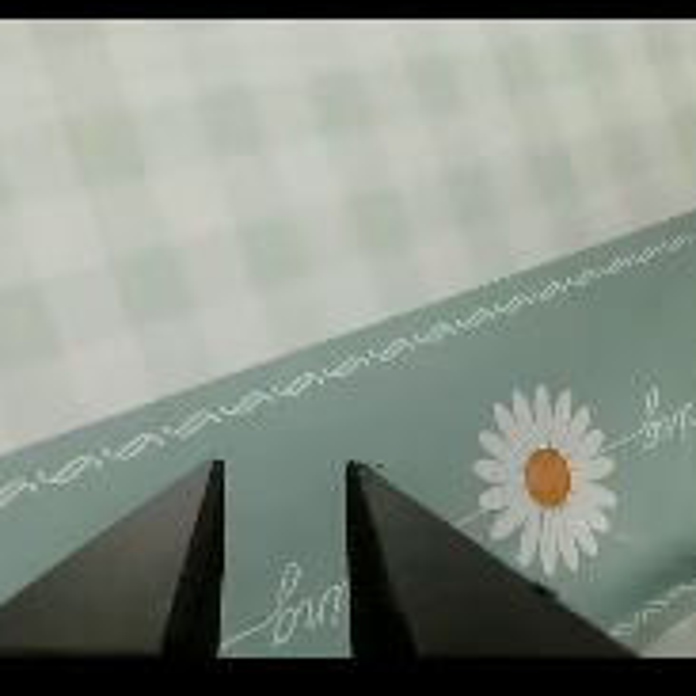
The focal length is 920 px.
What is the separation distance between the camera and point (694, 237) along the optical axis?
71.0 centimetres

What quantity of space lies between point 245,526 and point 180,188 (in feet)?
0.62

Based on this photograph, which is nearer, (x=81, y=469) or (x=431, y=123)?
(x=81, y=469)

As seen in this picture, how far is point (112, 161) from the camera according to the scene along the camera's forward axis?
18.95 inches

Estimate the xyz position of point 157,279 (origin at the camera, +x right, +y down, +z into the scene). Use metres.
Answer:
(-0.102, -0.037, 0.484)

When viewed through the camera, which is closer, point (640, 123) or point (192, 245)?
point (192, 245)

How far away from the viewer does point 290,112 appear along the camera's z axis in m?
0.54

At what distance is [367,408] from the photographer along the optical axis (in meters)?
0.54

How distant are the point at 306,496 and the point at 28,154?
23.5cm

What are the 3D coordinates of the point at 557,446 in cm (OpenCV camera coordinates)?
(13.8, 6.5, 61.2)

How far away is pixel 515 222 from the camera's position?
620 mm

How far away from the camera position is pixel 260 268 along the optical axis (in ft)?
1.70

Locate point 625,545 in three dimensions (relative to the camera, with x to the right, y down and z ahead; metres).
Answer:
(0.188, 0.134, 0.628)

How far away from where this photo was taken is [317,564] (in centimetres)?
50.8

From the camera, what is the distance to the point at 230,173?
51.6cm

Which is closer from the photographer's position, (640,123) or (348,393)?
(348,393)

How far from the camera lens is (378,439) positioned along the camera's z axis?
1.775ft

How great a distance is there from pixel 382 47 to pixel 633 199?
0.742 ft

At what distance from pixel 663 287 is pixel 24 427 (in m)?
0.47

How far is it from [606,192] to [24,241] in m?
0.41

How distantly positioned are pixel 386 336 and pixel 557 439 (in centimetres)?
14.6
